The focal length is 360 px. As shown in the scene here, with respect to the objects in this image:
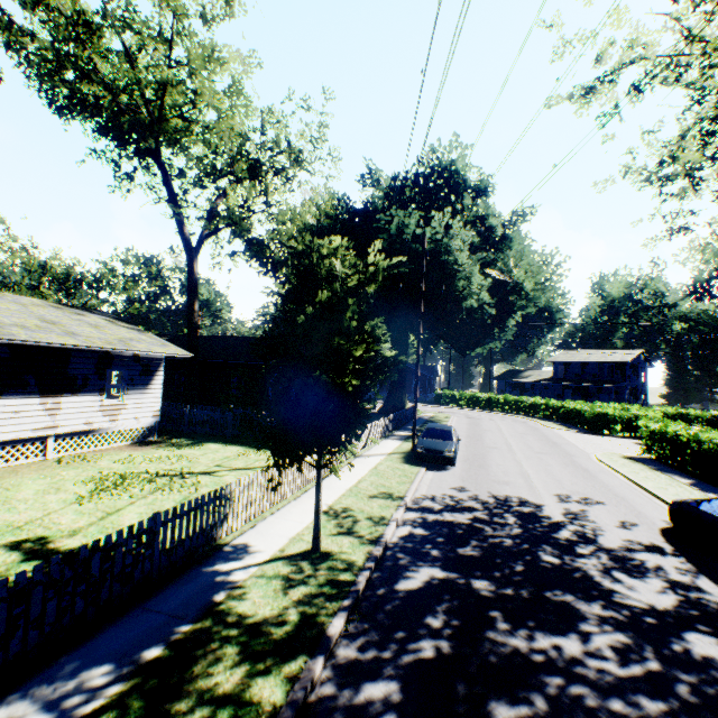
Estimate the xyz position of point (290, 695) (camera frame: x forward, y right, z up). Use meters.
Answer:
(4.40, -0.85, -4.12)

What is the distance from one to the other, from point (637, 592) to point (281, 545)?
745 centimetres

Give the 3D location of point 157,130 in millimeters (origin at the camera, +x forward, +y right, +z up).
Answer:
(20562, -11534, 13076)

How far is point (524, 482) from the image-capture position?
14750 mm

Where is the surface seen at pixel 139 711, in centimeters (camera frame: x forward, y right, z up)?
(407, -249, -400)

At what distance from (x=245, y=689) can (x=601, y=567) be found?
7.93 meters

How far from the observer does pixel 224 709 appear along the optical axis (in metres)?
4.16

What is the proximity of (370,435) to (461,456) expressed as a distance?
506 centimetres

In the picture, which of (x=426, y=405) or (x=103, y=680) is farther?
(x=426, y=405)

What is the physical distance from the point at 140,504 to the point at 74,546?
8.23ft

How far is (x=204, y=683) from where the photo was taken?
4.48 meters

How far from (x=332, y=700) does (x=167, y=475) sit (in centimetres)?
1079

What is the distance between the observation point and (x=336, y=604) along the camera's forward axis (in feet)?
20.2

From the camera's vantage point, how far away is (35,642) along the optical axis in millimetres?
4773

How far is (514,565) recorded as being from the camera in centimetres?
801

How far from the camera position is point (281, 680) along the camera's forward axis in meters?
4.59

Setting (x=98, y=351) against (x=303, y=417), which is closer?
(x=303, y=417)

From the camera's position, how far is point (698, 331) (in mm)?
77000

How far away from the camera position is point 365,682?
4.77 metres

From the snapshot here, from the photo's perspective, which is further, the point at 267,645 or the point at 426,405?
the point at 426,405

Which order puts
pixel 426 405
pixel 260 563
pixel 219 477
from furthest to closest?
pixel 426 405 → pixel 219 477 → pixel 260 563

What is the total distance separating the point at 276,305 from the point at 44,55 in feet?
86.7

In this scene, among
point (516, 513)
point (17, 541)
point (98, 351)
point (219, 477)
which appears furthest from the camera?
point (98, 351)
